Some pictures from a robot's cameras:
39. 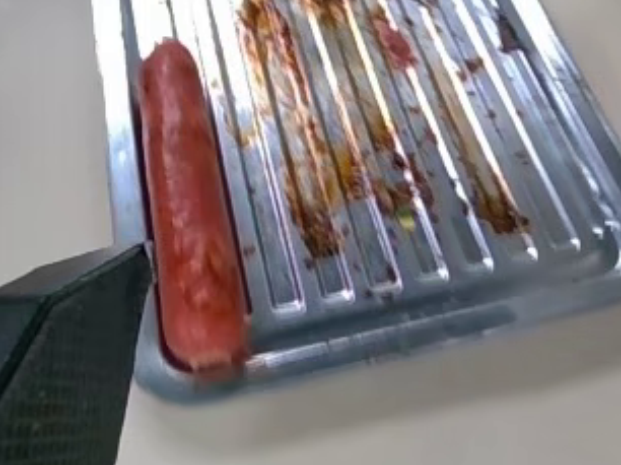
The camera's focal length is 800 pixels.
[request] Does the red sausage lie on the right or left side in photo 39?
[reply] Left
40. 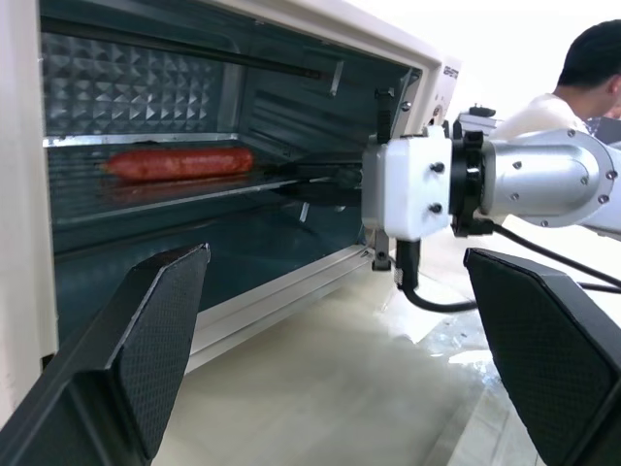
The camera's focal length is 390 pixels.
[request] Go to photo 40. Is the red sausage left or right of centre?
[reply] Left
